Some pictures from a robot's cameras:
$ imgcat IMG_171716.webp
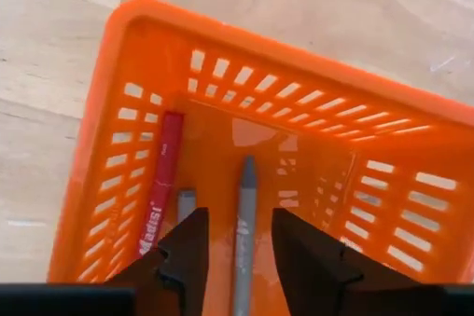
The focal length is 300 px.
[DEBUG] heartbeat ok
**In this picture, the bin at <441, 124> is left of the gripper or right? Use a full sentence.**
The bin at <441, 124> lies to the gripper's right.

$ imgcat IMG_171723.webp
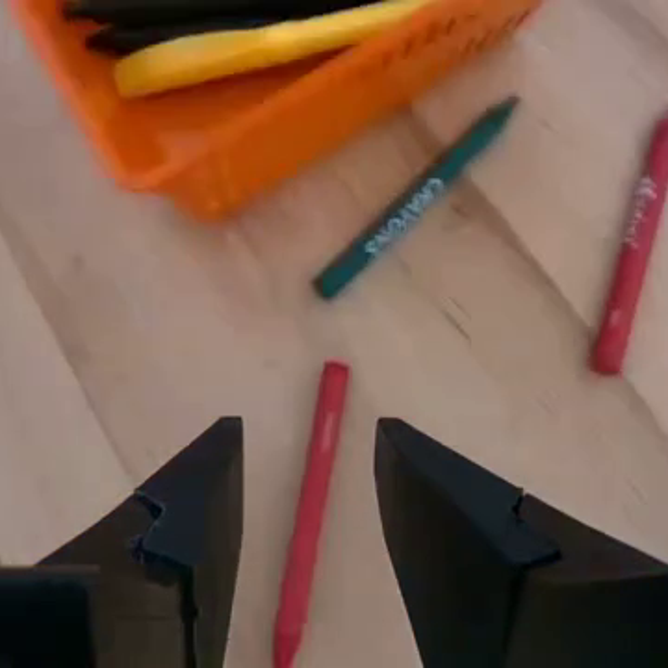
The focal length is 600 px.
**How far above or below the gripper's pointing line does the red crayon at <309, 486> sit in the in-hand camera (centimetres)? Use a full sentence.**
In the gripper's own frame, the red crayon at <309, 486>'s up/down displacement from the approach line is 4.4 cm down.

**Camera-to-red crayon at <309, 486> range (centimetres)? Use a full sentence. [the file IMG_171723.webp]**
Measured from the camera, the red crayon at <309, 486> is 17.1 cm away.

